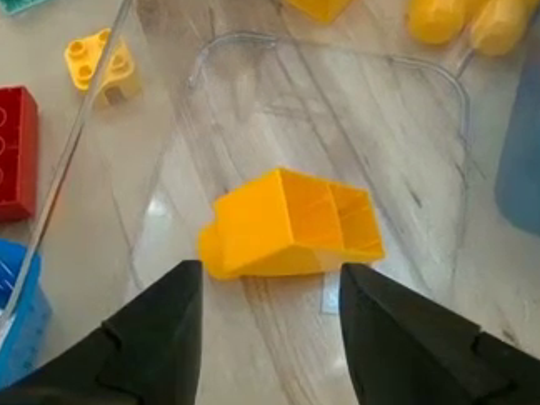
Check: the yellow brick at (x=292, y=227) lies to the left of the end effector? Return a boolean.
Answer:
false
Tell me the along-axis distance from the gripper's tips to the yellow brick at (x=292, y=227). (in metres)
Answer:
0.086m
